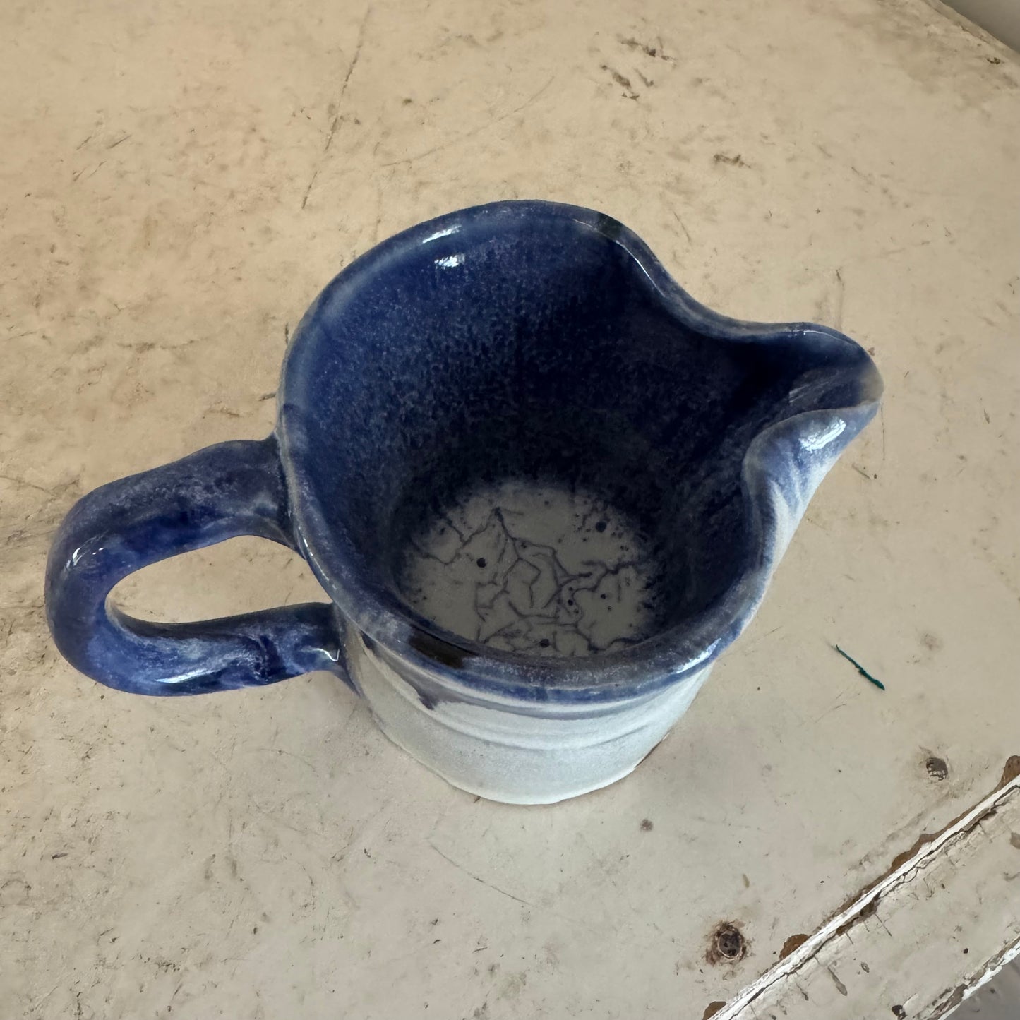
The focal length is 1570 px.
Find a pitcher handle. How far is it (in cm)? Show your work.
Location: (164, 534)
Edges: (48, 562), (332, 605)
Span in the image = sqrt((332 - 48)**2 + (605 - 562)**2) = 287 px
Real span ~ 4.1 cm
Depth = focal length * real span / span in the image = 1570 * 4.1 / 287 = 22.4 cm
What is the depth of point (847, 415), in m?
0.228
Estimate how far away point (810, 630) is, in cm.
30.2
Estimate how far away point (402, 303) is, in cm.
25.2
